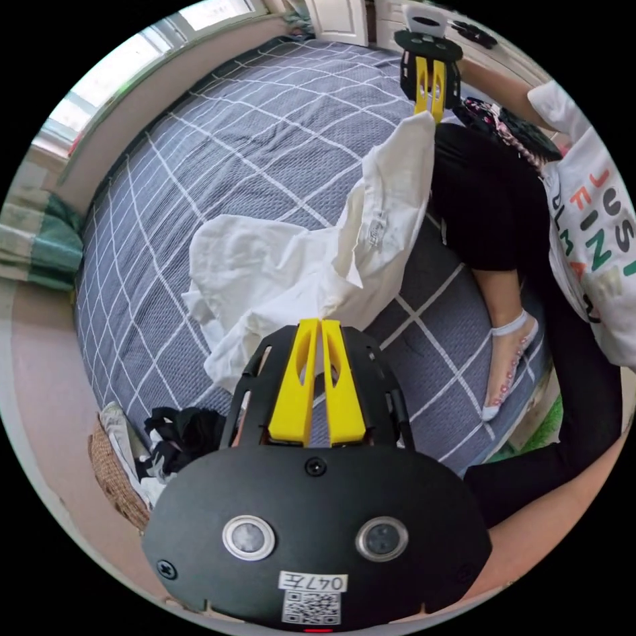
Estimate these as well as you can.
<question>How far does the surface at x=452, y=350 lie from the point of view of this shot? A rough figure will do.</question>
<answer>34 cm</answer>
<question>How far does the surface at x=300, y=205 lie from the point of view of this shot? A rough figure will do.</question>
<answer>38 cm</answer>
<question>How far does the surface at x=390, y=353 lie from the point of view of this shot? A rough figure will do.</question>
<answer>35 cm</answer>
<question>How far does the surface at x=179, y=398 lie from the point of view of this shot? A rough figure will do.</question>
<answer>40 cm</answer>
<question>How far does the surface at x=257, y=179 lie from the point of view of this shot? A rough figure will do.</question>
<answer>39 cm</answer>
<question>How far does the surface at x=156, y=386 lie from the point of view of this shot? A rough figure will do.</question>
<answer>41 cm</answer>
